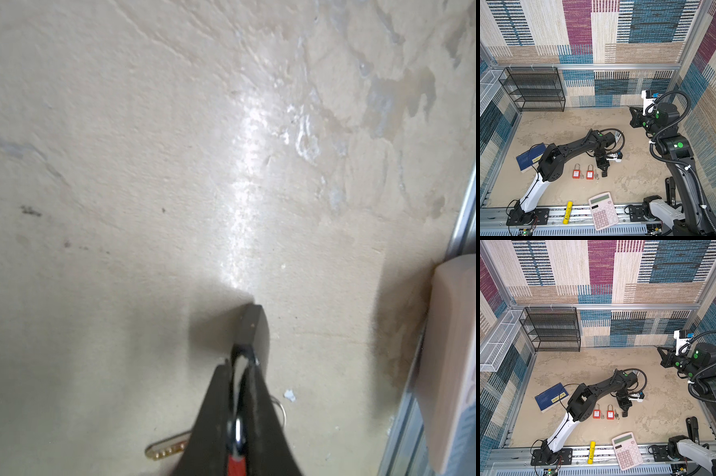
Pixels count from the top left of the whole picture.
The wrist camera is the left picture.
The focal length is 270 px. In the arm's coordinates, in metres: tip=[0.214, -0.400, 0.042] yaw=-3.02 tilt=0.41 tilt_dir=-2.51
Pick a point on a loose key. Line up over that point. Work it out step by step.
Loose key: pixel (166, 448)
Spot straight below the gripper: (212, 329)
Offset right in the image ≈ -0.024 m
Offset up in the image ≈ -0.054 m
Image right, in the arm's axes = (cos(yaw), sin(yaw)) = (cos(-3.02), sin(-3.02)) = (-0.993, -0.121)
Image up, in the arm's axes = (-sin(yaw), cos(yaw)) = (0.121, -0.993)
Move = offset right × image right + offset up × image up = -0.024 × (-0.993, -0.121) + (-0.054) × (0.121, -0.993) = (0.017, 0.057) m
Goal = tip + move = (0.214, -0.400) + (0.017, 0.057) = (0.231, -0.343) m
Length of the move = √(0.017² + 0.057²) = 0.059 m
Lined up before moving (within 0.02 m)? 0.059 ≥ 0.02, so no
